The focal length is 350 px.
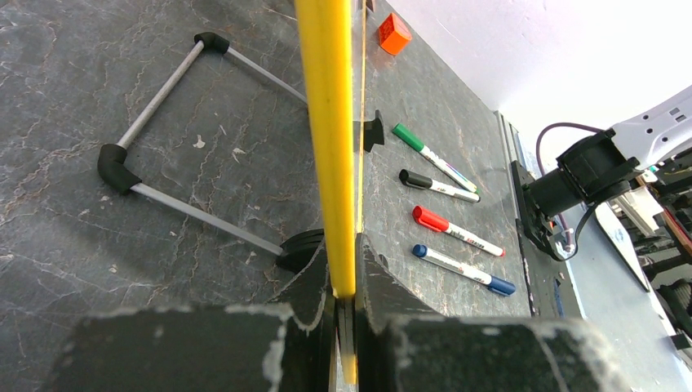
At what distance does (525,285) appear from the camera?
1.335ft

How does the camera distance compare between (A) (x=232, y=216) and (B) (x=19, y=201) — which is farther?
(A) (x=232, y=216)

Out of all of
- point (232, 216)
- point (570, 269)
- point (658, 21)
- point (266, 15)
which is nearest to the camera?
point (232, 216)

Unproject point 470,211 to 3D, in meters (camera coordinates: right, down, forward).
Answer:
(0.138, 0.016, 0.412)

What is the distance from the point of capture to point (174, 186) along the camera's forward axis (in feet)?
0.616

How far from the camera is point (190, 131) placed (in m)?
0.214

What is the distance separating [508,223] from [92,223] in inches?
17.97

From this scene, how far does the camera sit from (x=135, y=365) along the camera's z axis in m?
0.028

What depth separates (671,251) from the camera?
9.587 feet

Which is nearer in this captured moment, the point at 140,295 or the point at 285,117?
the point at 140,295

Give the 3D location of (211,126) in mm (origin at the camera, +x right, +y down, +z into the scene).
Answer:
(-90, -46, 227)

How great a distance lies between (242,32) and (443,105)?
0.349 meters

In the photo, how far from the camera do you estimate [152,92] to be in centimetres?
21.0

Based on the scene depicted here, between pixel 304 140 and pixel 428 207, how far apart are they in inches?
5.74

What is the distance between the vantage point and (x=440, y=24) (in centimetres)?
71.0

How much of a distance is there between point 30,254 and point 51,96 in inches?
3.27

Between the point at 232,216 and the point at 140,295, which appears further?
the point at 232,216

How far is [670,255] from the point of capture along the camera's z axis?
2919mm

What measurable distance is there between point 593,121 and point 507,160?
11.99 inches

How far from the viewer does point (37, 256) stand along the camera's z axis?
5.35 inches

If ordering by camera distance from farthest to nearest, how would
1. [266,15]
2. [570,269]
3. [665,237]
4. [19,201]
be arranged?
[665,237], [570,269], [266,15], [19,201]

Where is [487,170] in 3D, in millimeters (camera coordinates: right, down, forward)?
(205, -42, 532)

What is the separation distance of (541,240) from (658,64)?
1.623ft
